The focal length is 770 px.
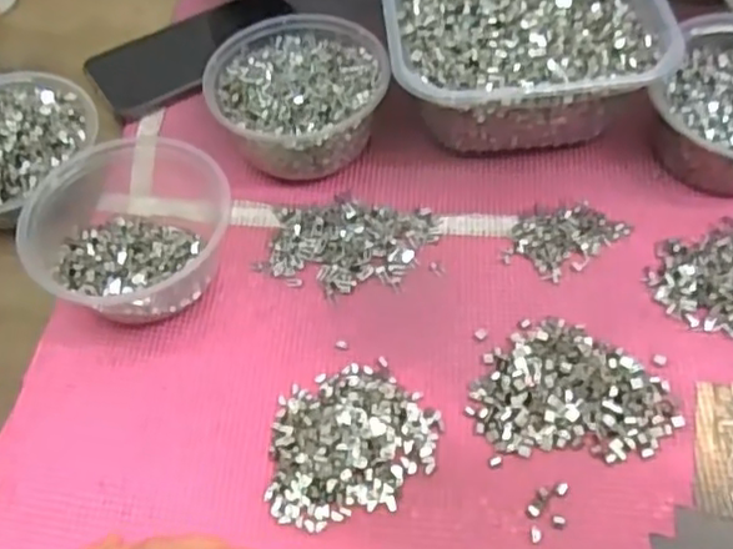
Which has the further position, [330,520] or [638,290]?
[638,290]

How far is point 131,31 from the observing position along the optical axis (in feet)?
1.980

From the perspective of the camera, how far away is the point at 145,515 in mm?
384

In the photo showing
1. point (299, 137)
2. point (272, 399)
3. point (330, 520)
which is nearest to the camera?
point (330, 520)

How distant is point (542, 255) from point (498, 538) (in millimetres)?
170

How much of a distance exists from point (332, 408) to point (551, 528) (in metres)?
0.123

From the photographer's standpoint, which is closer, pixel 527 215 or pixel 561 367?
pixel 561 367

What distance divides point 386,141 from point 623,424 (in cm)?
23.5

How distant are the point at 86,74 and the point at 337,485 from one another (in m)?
0.365

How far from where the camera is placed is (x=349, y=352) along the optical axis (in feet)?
1.408

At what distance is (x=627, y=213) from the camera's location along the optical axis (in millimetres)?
474

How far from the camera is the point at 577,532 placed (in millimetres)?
368

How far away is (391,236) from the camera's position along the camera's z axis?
18.58 inches

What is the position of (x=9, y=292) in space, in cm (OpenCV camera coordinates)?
(-22.2, 1.1, 47.4)

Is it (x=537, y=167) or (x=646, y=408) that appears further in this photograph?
(x=537, y=167)

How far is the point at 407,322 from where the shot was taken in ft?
1.448

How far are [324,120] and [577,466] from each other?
9.60 inches

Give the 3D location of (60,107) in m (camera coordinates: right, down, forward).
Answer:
(-0.197, -0.107, 0.493)

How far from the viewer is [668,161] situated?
49.5 centimetres

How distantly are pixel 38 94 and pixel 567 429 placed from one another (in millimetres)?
384

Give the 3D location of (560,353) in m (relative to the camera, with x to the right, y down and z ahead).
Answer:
(0.103, 0.042, 0.412)

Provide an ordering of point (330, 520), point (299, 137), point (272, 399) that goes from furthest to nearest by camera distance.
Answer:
point (299, 137) → point (272, 399) → point (330, 520)

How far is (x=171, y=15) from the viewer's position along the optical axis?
2.027 ft
